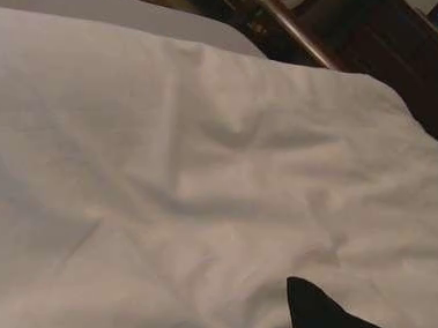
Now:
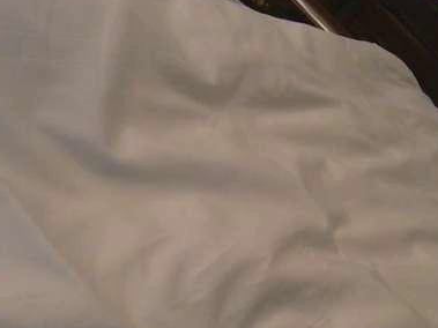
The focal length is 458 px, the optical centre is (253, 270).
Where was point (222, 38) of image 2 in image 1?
[243, 92]
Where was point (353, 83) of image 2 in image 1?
[349, 117]
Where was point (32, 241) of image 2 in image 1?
[135, 260]
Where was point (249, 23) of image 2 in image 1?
[262, 76]
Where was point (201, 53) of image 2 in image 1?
[228, 107]
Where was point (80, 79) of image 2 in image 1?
[151, 140]
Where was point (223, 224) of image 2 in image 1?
[254, 246]
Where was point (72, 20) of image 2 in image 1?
[143, 96]
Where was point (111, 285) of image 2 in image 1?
[185, 291]
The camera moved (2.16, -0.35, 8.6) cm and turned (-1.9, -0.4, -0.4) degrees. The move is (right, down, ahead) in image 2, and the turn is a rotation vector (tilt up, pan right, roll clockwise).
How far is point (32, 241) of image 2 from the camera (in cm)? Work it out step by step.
Same point in image 1: (135, 260)
Lens distortion: small
With the camera's turn undone = (135, 260) rotated by (1.9, 0.4, 0.4) degrees = (138, 244)
Parallax in x = 138 − 32 = 106 px
Pixels from centre = 138 − 253 = -115 px
Depth = (focal length × move right − pixels from centre × move ahead) ÷ parallax = (458 × 2.16 − (-115) × 8.6) ÷ 106 = (989.28 − (-989)) ÷ 106 = 1978.28 ÷ 106 = 18.7 cm
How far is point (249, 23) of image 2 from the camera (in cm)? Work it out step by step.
Same point in image 1: (262, 76)
Lens distortion: small
With the camera's turn undone = (262, 76) rotated by (1.9, 0.4, 0.4) degrees = (267, 58)
Parallax in y = 58 − 23 = 35 px
Pixels from centre = 58 − 270 = -212 px
Depth = (focal length × move down − pixels from centre × move ahead) ÷ parallax = (458 × (-0.35) − (-212) × 8.6) ÷ 35 = (-160.3 − (-1823.2)) ÷ 35 = 1662.9 ÷ 35 = 47.5 cm
